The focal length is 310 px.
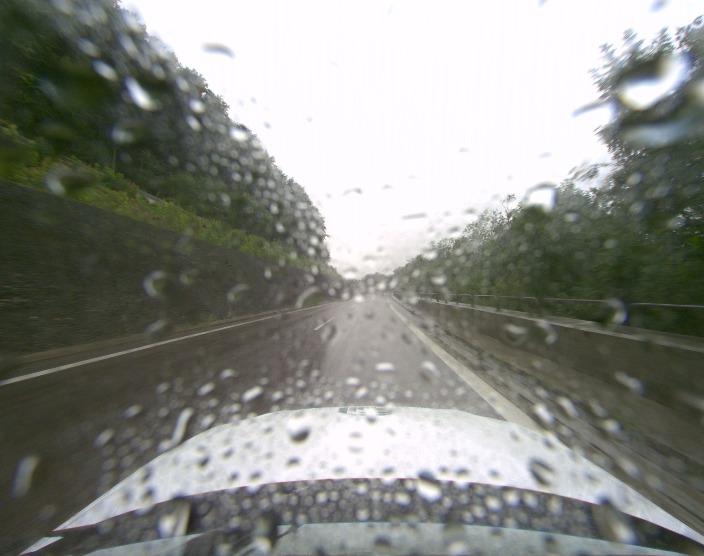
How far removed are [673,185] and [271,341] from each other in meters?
11.7

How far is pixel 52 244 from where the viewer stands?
8854mm

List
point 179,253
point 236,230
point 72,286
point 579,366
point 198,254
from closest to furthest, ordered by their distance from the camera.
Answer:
1. point 579,366
2. point 72,286
3. point 179,253
4. point 198,254
5. point 236,230

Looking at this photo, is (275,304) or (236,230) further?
(236,230)

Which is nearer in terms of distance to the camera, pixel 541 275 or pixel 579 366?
pixel 579 366

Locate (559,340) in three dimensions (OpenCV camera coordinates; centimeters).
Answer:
(359, 107, 529)

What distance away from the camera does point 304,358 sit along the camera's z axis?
23.9 ft

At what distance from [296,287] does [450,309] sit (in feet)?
75.8

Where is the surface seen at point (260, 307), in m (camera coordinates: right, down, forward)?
(-6.30, 2.04, 21.78)

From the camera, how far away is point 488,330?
854 centimetres

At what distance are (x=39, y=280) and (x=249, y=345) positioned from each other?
5.45 m

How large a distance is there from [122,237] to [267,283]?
14.1 metres

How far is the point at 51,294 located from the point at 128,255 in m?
3.54

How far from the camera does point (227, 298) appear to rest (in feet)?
59.0

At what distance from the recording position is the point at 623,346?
3920mm

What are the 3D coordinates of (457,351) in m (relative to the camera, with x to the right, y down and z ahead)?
(2.57, 1.76, 7.46)

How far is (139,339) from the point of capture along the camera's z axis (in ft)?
32.6

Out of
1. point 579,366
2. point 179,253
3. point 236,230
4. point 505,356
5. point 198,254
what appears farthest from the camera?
point 236,230

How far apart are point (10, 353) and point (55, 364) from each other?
0.98 metres

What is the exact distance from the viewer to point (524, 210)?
19.0 meters

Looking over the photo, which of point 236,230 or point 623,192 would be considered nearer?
point 623,192

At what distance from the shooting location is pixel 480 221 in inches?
2440

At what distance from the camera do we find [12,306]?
24.2ft
